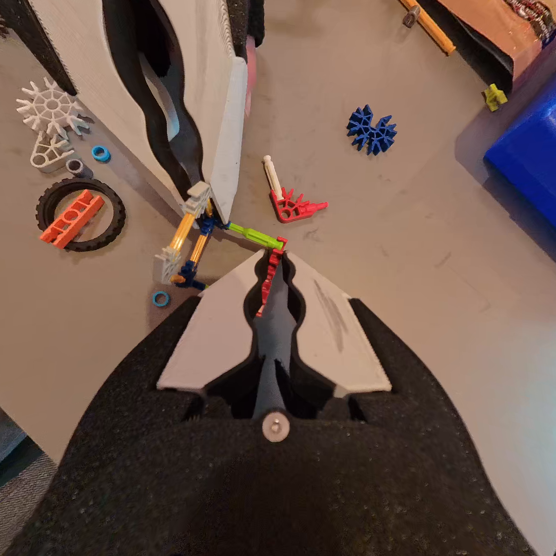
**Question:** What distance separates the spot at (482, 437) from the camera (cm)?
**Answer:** 16.3

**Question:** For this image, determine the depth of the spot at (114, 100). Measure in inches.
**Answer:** 3.5

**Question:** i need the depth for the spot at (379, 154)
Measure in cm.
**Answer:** 18.0

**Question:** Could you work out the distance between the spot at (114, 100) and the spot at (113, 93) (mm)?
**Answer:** 2

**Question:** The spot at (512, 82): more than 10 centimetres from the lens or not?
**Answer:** yes

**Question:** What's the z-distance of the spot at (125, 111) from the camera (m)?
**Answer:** 0.090

